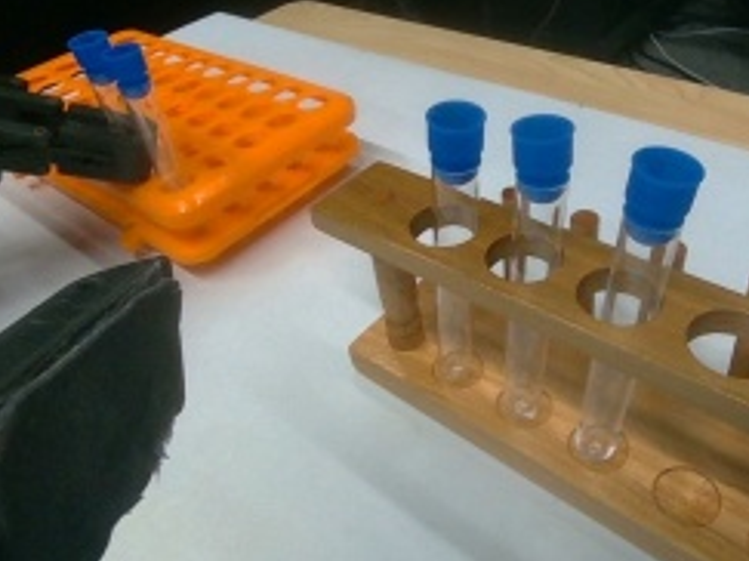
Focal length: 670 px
Give me the width of the blue cap located at x=540, y=131, please. Give it in cm. 1.4
Work out how long the blue cap located at x=540, y=131 is. Give it in cm. 2.2
Camera-to-blue cap located at x=540, y=131 range in cm? 16.9
I'm wondering how far the orange rack located at x=263, y=140 is from the wooden tube rack located at x=738, y=491. Give it in cm. 26.2
